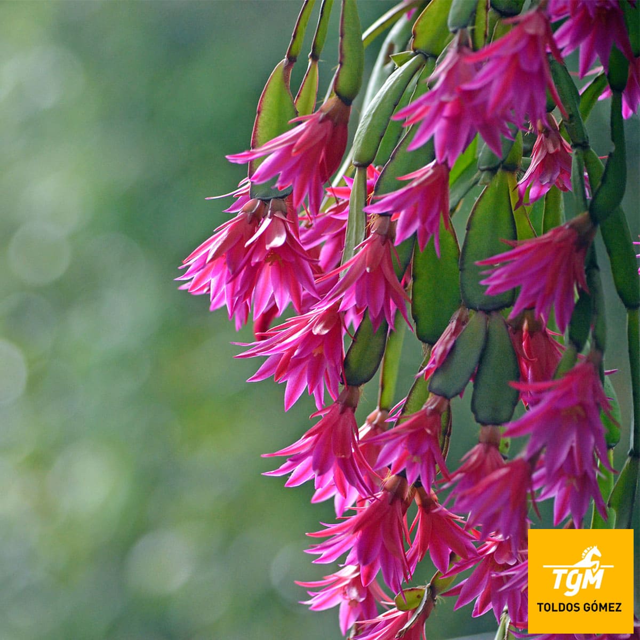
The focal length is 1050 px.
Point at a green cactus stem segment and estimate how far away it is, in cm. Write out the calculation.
Location: (612, 169)
Edges: (601, 222), (621, 93)
Span in the image = √((621 - 601)² + (222 - 93)²) = 131 px
Actual span ≈ 4.6 cm
Depth = focal length · actual span / span in the image = 1050 · 4.6 / 131 = 36.9 cm
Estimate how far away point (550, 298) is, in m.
0.339
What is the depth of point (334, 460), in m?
0.387
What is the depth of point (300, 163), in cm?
39.4
